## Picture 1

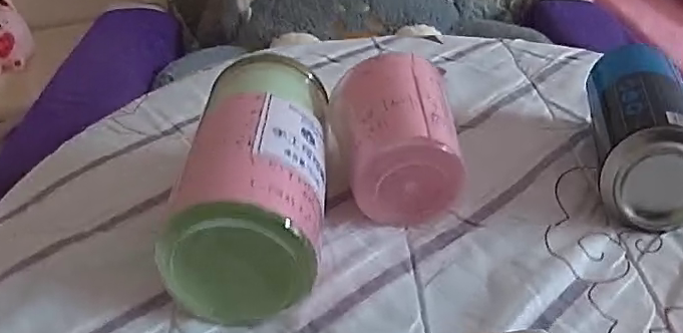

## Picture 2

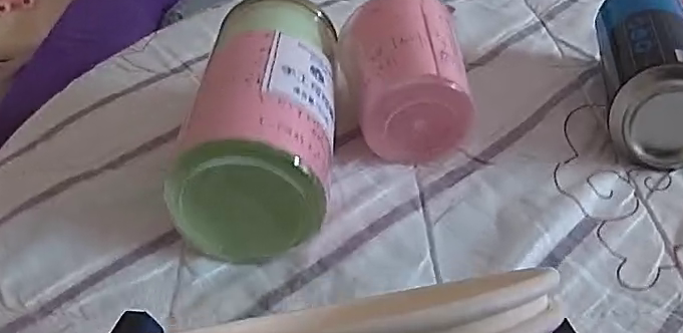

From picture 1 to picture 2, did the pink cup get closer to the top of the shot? Yes
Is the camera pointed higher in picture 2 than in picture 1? No
